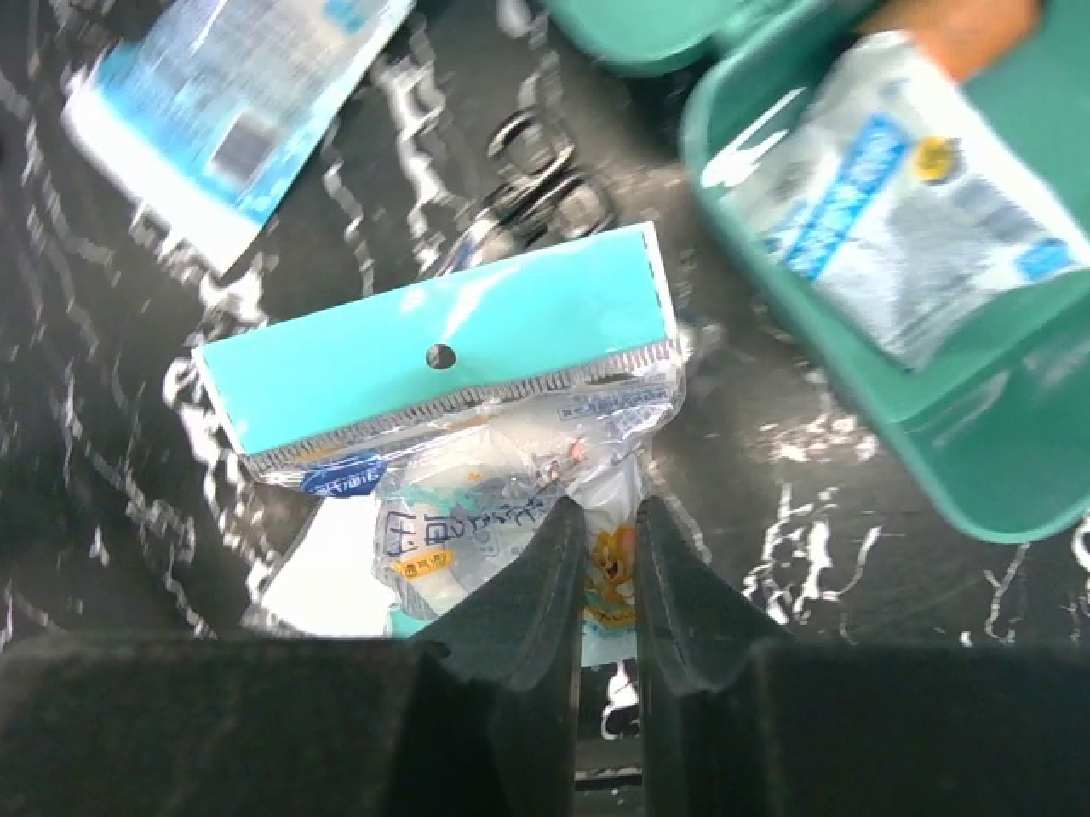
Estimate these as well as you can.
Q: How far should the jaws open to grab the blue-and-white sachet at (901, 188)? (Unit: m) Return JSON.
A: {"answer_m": 0.086}
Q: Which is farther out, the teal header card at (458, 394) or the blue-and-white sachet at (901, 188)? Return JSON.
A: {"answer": "blue-and-white sachet"}
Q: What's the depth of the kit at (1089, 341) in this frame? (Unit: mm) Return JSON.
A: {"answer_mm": 273}
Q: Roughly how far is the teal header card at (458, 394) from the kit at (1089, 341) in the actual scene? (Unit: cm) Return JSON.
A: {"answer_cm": 25.3}
